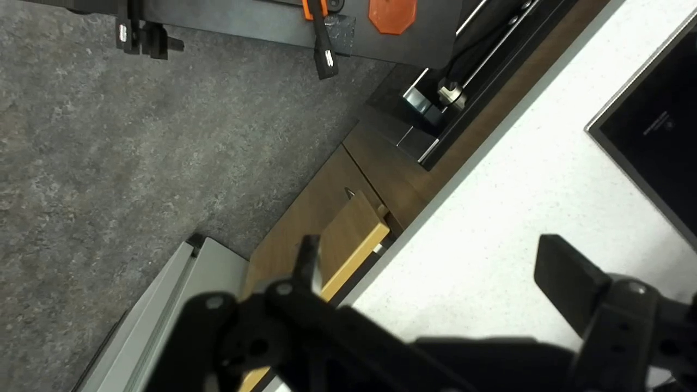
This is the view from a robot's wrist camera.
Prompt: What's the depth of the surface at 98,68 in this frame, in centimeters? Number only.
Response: 117.1

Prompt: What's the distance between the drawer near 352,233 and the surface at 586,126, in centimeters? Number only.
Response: 31.1

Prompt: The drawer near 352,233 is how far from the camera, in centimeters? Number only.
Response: 55.1

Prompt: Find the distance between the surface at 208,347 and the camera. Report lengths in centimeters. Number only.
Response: 9.1

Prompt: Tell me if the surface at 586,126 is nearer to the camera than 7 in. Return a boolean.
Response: False

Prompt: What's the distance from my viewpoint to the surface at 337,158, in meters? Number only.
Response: 1.118

